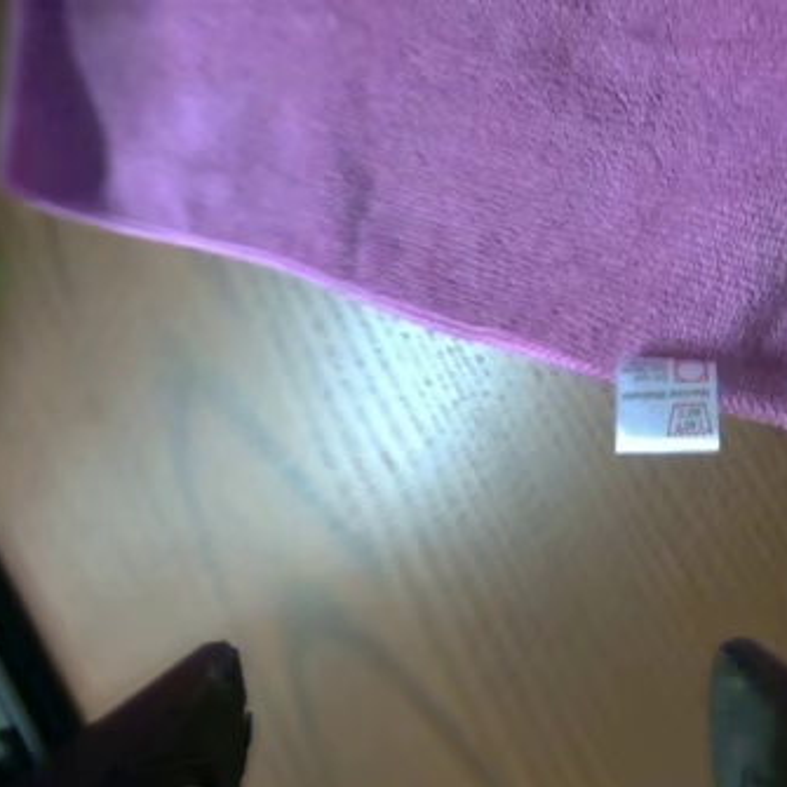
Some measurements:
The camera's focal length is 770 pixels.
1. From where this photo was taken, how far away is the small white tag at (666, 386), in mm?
about 158 mm
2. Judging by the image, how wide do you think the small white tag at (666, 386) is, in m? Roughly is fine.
about 0.02 m
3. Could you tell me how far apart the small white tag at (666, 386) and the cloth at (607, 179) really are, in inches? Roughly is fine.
about 2 in
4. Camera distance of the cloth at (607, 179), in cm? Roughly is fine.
about 18 cm
